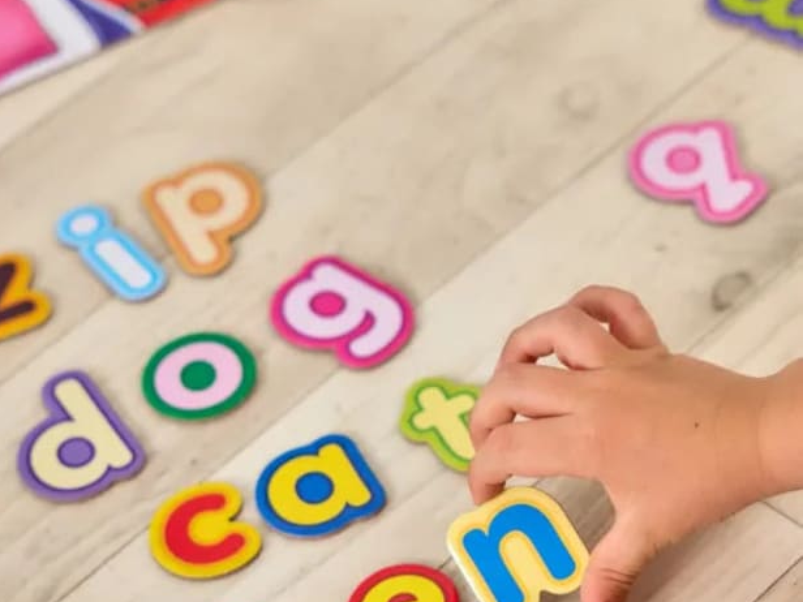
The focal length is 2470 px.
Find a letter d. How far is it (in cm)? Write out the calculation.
Location: (77, 443)
Edges: (69, 501), (85, 373)
Size in the image = sqrt((85 - 69)^2 + (501 - 373)^2) = 129 px
True size: about 4.0 cm
Depth = focal length * true size / size in the image = 2470 * 4.0 / 129 = 76.6 cm
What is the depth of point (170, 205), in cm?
84.5
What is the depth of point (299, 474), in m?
0.763
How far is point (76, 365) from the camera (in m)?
0.803
